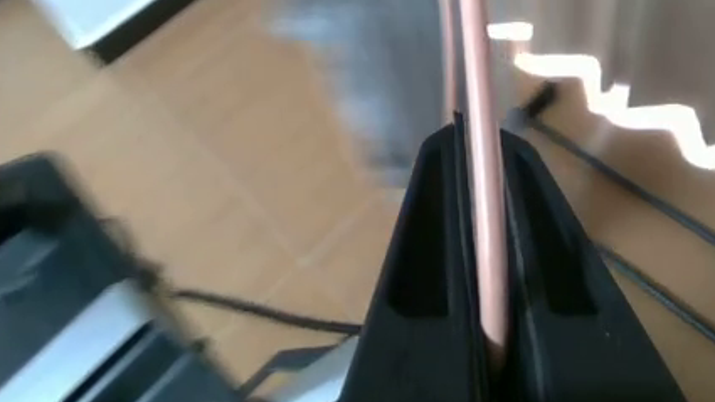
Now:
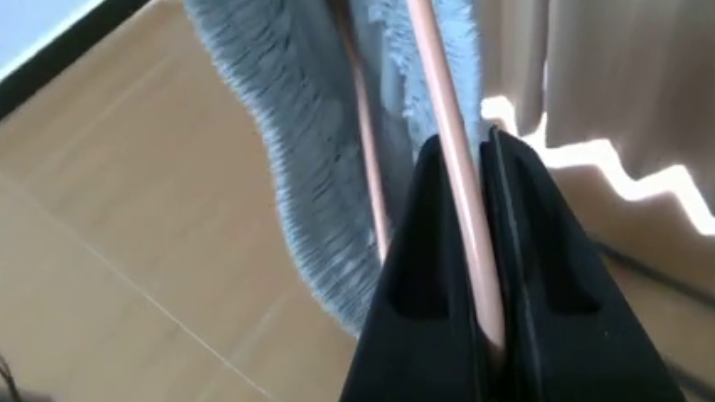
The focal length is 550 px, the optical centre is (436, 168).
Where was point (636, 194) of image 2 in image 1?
[706, 162]
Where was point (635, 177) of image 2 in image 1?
[709, 143]
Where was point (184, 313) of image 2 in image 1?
[272, 214]
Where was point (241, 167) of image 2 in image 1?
[337, 95]
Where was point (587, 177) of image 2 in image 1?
[658, 141]
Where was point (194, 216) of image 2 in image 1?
[291, 133]
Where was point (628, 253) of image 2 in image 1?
[688, 215]
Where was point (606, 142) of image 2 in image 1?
[686, 107]
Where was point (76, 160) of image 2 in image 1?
[201, 75]
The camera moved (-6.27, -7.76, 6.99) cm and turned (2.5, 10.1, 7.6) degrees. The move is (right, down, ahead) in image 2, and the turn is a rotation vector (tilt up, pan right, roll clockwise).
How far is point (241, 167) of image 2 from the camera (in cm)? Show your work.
Same point in image 1: (337, 95)
Lens distortion: small
Corrected for the turn = (337, 95) rotated by (-2.5, -10.1, -7.6) degrees = (226, 137)
Disparity in y = 137 - 167 = -30 px
Pixels from centre = 137 - 168 = -31 px
Depth = (focal length * move down - pixels from centre * move ahead) / disparity = (550 * (-7.76) - (-31) * 6.99) / (-30) = (-4268 - (-216.69)) / (-30) = -4051.31 / (-30) = 135.0 cm
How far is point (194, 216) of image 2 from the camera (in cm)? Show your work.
Same point in image 1: (291, 133)
Lens distortion: small
Corrected for the turn = (291, 133) rotated by (-2.5, -10.1, -7.6) degrees = (180, 183)
Disparity in y = 183 - 216 = -33 px
Pixels from centre = 183 - 168 = 15 px
Depth = (focal length * move down - pixels from centre * move ahead) / disparity = (550 * (-7.76) - 15 * 6.99) / (-33) = (-4268 - 104.85) / (-33) = -4372.85 / (-33) = 132.5 cm
